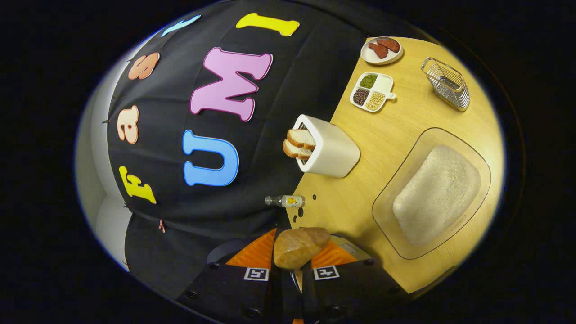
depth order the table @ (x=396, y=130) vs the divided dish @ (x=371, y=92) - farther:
the divided dish
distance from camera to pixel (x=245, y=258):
3 inches
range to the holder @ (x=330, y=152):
14 inches
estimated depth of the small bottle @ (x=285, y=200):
24 inches
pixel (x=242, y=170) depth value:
27 inches
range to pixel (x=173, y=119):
18 inches
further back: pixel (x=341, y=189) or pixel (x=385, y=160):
pixel (x=341, y=189)
